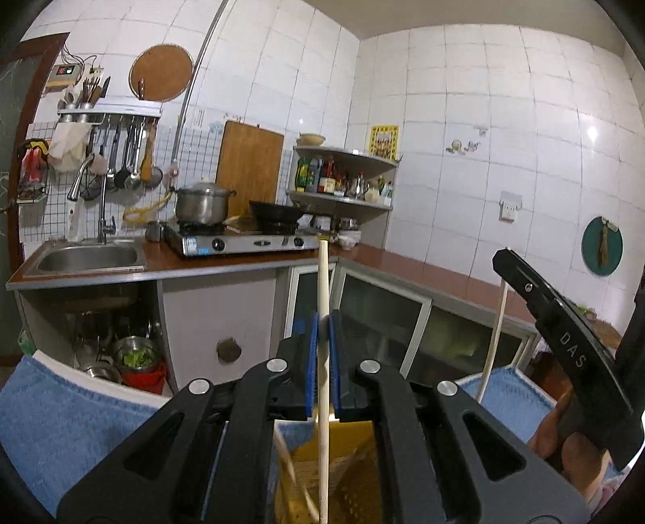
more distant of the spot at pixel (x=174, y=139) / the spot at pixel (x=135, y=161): the spot at pixel (x=174, y=139)
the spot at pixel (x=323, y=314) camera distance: 13 cm
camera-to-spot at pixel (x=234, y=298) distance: 101 cm
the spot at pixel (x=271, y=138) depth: 145 cm
